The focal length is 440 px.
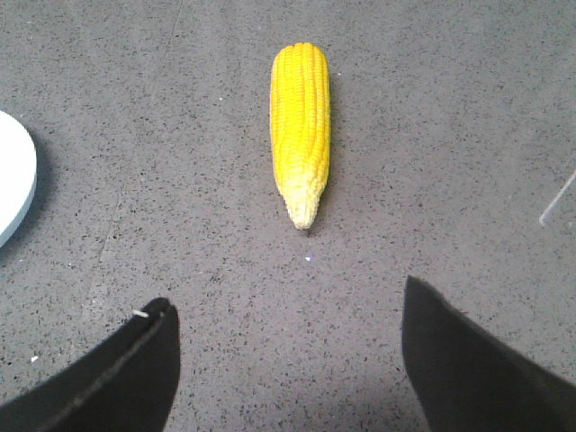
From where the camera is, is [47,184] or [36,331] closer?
[36,331]

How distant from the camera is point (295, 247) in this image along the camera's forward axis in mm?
327

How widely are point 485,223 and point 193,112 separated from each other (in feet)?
0.87

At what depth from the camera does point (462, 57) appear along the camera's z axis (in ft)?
1.51

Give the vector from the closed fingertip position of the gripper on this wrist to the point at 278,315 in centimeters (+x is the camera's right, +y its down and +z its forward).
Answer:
(-0.7, 4.1, 18.0)

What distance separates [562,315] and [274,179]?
0.23m

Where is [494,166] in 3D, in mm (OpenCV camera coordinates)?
(176, -33, 376)

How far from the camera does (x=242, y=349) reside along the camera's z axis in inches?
11.13

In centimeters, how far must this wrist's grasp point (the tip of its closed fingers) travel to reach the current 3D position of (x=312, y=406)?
17.2

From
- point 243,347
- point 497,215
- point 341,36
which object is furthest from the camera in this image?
point 341,36

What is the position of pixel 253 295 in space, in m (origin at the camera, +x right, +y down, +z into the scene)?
(-0.022, 0.062, 0.304)

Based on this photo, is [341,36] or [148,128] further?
[341,36]

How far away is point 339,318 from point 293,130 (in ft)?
0.46

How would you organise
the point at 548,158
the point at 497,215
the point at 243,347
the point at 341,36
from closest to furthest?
the point at 243,347 < the point at 497,215 < the point at 548,158 < the point at 341,36

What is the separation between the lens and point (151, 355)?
0.10 metres

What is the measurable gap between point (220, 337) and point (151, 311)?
0.638 ft

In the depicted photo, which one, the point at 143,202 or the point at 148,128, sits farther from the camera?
the point at 148,128

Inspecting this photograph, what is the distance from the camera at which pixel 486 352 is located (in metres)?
0.08

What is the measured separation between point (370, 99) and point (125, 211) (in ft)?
0.80

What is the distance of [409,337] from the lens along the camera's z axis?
0.11 m

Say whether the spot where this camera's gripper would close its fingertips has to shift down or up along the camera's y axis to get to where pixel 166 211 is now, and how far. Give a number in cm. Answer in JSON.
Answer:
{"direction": "up", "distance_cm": 2.8}

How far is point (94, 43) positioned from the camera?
18.10 inches

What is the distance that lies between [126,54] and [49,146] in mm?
132

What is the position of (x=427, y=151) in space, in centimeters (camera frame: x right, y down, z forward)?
(12.3, -4.7, 38.4)

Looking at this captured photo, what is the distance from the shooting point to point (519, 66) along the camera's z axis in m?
0.46

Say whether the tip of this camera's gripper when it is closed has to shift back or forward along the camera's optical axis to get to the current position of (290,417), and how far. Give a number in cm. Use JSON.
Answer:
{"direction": "forward", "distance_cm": 14.4}

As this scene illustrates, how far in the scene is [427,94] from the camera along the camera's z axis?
42.7cm
